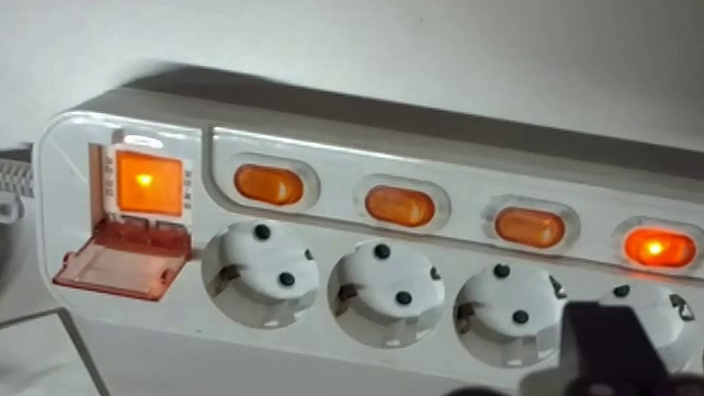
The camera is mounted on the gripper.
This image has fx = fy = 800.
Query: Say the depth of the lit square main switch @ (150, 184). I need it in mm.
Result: Approximately 260 millimetres.
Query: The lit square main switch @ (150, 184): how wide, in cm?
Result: Approximately 2.3 centimetres.
